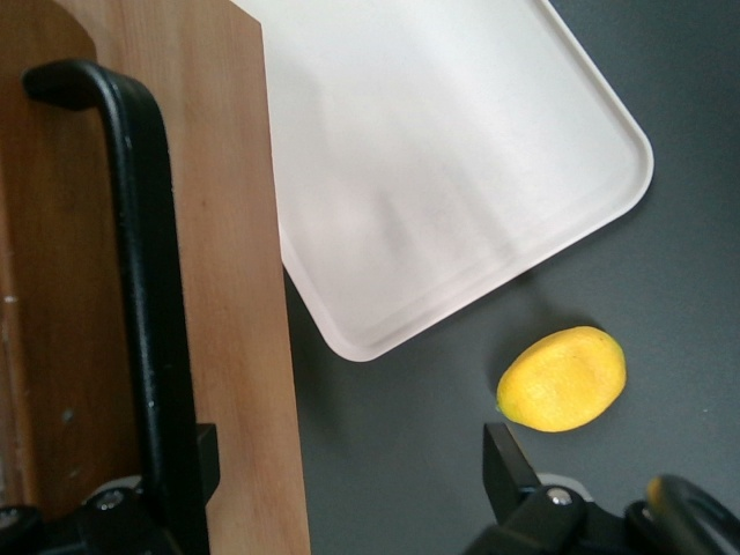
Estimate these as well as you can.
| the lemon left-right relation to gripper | right |
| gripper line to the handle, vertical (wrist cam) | 5.7 cm up |
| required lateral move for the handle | left |
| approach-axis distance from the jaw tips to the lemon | 11.7 cm |
